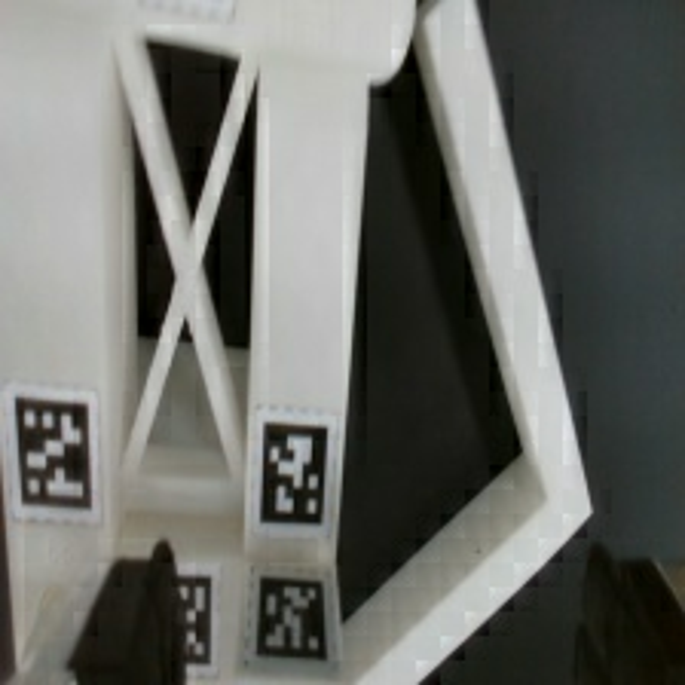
Tell me the distance from the viewpoint to pixel [337, 47].
a: 5 inches b: 14 inches c: 23 inches d: 9 inches
a: 5 inches
what depth is pixel [29, 512] at
a: 10 inches b: 18 inches c: 6 inches
c: 6 inches
Which one is more distant from the lens: pixel [414, 114] or pixel [576, 405]?
a: pixel [414, 114] b: pixel [576, 405]
b: pixel [576, 405]
How distant is pixel [576, 405] from pixel [414, 114]?
a: 5 inches b: 3 inches
a: 5 inches
